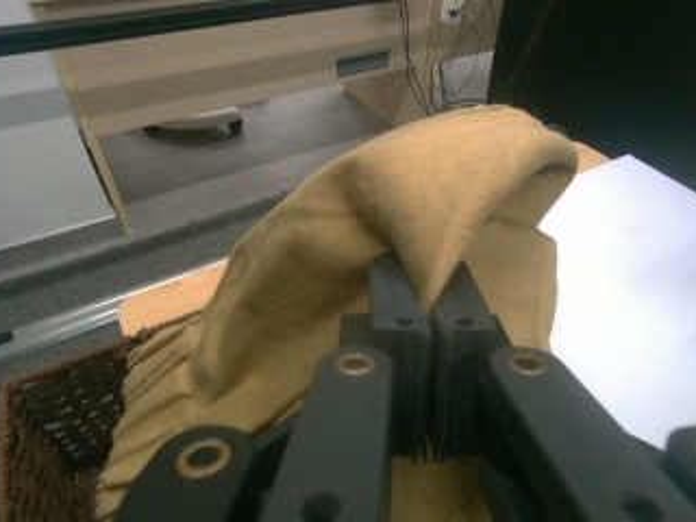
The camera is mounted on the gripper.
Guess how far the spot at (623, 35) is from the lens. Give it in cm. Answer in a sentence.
The z-distance from the camera to the spot at (623, 35) is 136.0 centimetres.

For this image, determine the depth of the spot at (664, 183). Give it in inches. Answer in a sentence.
Looking through the camera, the spot at (664, 183) is about 28.4 inches away.

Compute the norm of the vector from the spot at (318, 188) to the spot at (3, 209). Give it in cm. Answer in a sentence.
The spot at (3, 209) lies at a distance from the spot at (318, 188) of about 154.1 centimetres.

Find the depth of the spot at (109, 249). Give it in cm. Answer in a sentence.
The depth of the spot at (109, 249) is 151.1 centimetres.

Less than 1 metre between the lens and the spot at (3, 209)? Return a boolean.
false

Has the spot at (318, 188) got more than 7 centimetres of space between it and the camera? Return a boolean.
true

